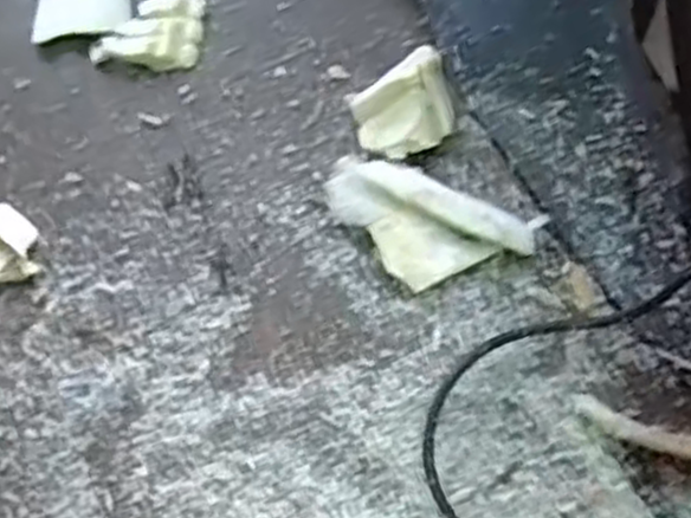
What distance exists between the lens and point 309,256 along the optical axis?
0.56 meters

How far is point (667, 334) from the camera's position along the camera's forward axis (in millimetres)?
512

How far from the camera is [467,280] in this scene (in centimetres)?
53.6

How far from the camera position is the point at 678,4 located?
58.4 centimetres

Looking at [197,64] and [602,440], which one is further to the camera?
[197,64]

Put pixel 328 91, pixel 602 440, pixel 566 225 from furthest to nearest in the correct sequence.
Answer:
1. pixel 328 91
2. pixel 566 225
3. pixel 602 440

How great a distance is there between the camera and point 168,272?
0.56m

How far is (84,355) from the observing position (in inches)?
21.37

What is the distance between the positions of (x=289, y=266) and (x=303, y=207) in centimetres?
3.9

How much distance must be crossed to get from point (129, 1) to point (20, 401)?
27.0 centimetres

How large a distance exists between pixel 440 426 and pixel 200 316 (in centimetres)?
15.2

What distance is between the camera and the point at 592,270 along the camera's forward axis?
529mm

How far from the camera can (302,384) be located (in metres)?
0.52

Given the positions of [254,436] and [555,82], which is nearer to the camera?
[254,436]

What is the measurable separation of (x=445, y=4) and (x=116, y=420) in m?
0.32

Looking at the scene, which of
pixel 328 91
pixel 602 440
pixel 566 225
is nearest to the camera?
pixel 602 440

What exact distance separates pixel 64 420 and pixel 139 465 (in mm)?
51

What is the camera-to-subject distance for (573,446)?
0.49 m

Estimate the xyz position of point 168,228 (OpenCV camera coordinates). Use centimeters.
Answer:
(-10.5, -1.8, 57.0)

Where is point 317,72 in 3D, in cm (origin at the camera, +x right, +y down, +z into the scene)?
(-1.7, -11.9, 60.8)

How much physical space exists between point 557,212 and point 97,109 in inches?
11.58

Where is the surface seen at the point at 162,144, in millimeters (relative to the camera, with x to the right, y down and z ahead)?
(-113, -70, 594)

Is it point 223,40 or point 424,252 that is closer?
point 424,252
